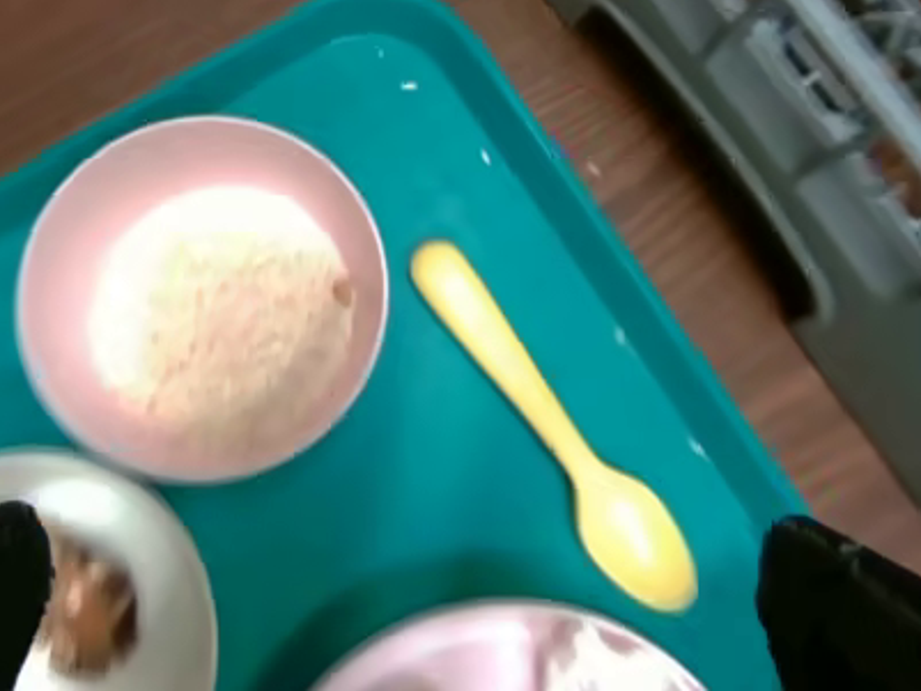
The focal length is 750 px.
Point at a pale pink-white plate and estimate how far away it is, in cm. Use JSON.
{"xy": [191, 152], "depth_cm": 25.1}
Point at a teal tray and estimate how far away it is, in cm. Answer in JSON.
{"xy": [412, 519], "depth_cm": 27.9}
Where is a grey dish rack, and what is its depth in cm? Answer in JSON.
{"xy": [876, 10], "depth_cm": 30.8}
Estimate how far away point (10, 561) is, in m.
0.087
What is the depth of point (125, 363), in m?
0.250
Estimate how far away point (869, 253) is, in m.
0.246
